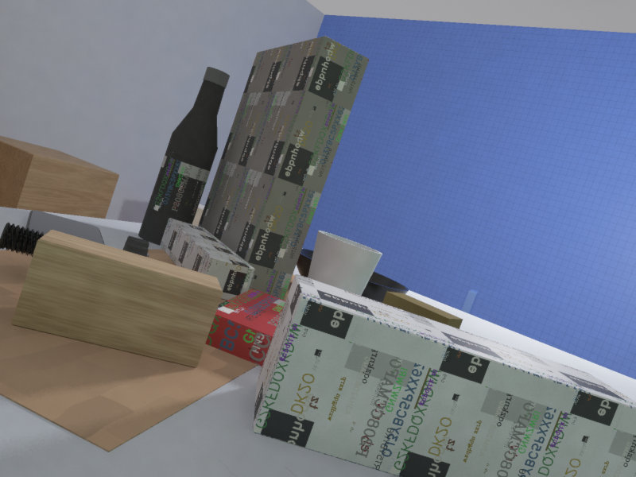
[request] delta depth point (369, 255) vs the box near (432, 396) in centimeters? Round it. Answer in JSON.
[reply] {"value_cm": 28}
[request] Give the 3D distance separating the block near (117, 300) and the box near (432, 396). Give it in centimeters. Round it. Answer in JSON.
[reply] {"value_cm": 18}
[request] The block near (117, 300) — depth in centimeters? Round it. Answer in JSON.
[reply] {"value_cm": 32}
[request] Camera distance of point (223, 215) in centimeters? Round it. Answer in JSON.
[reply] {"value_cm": 68}
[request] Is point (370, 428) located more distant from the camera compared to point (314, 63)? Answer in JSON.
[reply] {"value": false}
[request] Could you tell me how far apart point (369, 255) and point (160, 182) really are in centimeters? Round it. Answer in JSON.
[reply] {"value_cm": 29}
